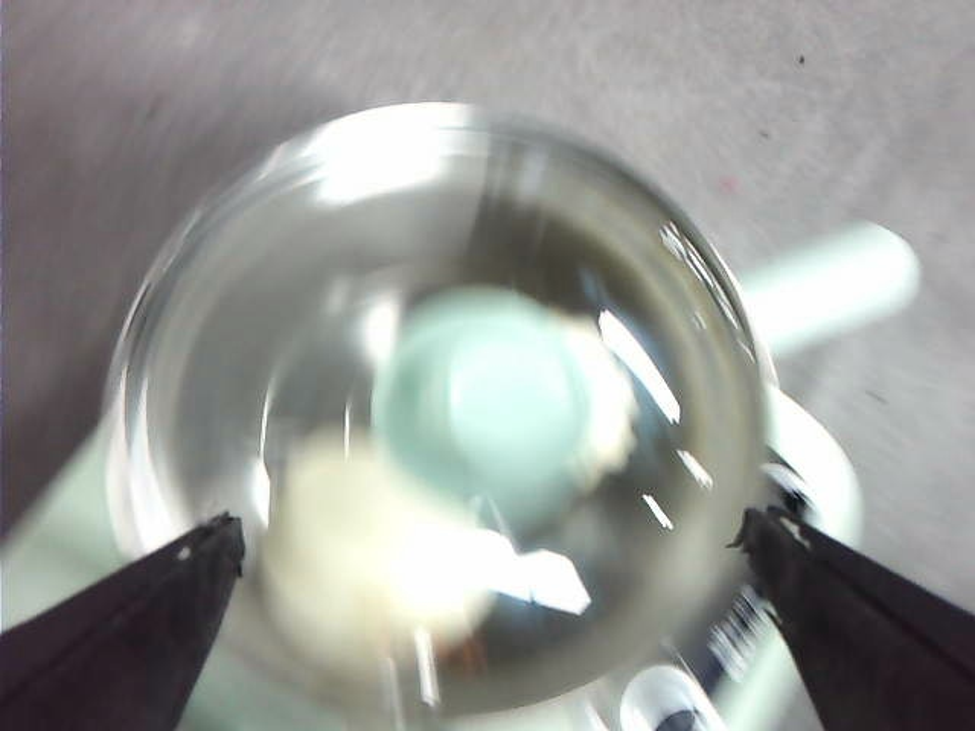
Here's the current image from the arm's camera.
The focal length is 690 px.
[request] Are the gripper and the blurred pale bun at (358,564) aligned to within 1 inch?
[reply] no
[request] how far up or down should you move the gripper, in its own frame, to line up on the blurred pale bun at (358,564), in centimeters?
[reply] down by 4.5 centimeters
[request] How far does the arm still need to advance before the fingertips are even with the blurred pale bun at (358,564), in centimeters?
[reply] 5.2 centimeters
